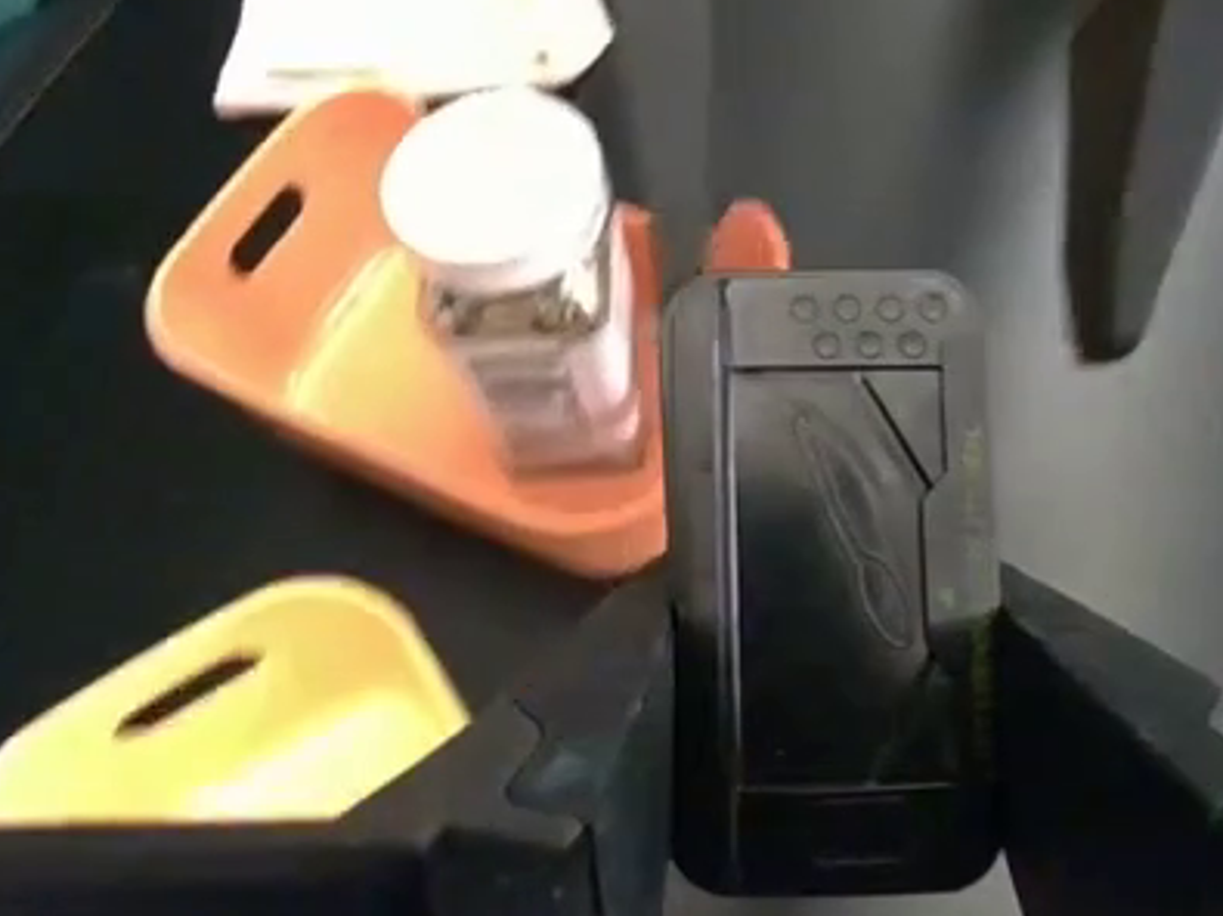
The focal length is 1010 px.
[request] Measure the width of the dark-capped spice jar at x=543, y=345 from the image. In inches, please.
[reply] To fit around the dark-capped spice jar at x=543, y=345, the fingers should spread 1.9 in.
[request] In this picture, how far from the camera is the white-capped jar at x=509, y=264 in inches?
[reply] From the viewpoint of this photo, the white-capped jar at x=509, y=264 is 8.4 in away.
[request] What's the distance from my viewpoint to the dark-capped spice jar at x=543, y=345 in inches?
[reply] The depth at the dark-capped spice jar at x=543, y=345 is 9.5 in.
